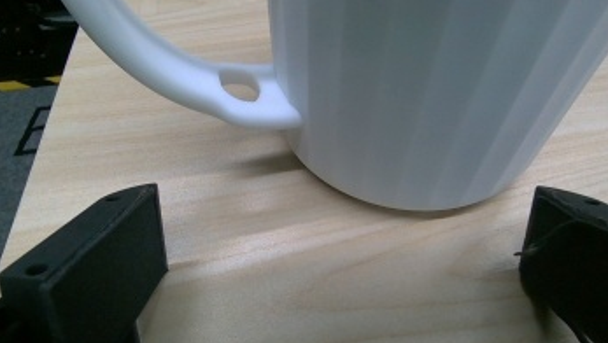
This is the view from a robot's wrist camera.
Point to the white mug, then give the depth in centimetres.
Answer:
(426, 77), 7.8 cm
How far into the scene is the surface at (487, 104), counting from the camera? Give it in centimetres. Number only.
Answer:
8.1
